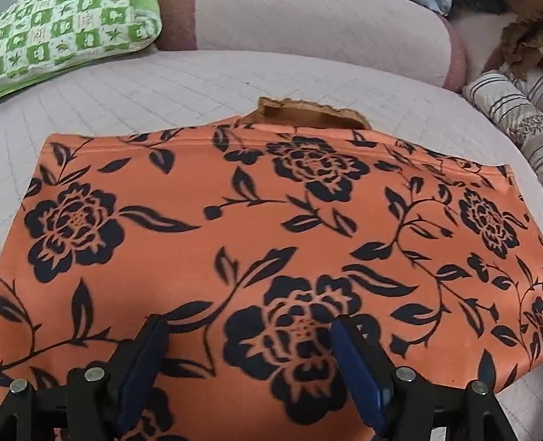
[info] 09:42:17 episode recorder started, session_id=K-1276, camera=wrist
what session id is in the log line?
it's K-1276
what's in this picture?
an orange fabric item with a black floral print is spread over a light grey padded surface, with two black gripper fingers at the bottom edge and patterned cushions or fabric in the corners.
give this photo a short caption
orange floral fabric below a robot gripper
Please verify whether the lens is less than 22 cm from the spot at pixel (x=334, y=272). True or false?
true
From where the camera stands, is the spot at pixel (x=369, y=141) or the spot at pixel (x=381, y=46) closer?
the spot at pixel (x=369, y=141)
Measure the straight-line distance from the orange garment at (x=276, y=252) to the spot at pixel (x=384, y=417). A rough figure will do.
around 10 cm
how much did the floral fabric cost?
i can't tell its price from a photo.
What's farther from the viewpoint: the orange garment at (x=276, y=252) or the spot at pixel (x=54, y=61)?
the spot at pixel (x=54, y=61)
